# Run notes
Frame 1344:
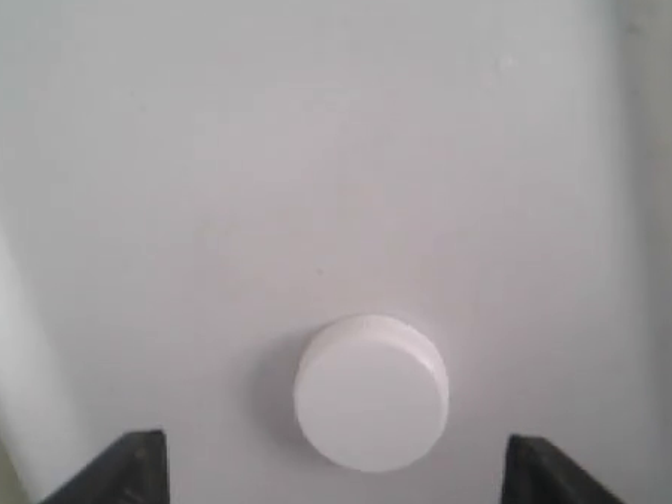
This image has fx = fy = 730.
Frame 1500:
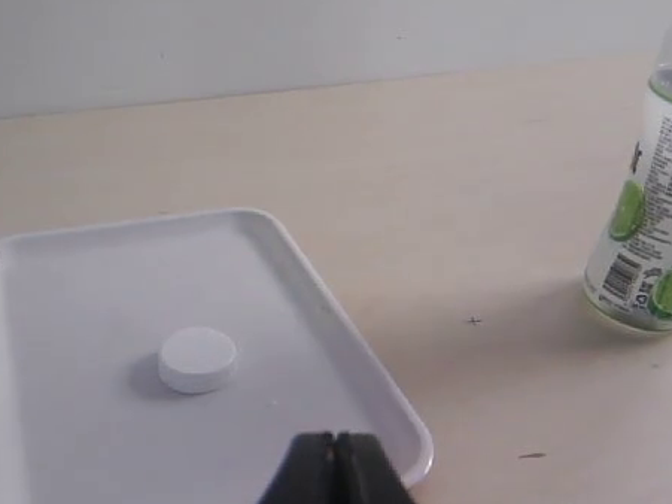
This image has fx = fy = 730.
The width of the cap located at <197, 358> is four centimetres.
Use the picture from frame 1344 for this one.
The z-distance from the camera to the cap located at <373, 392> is eighteen centimetres.
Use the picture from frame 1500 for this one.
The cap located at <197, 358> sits thirty-eight centimetres from the camera.
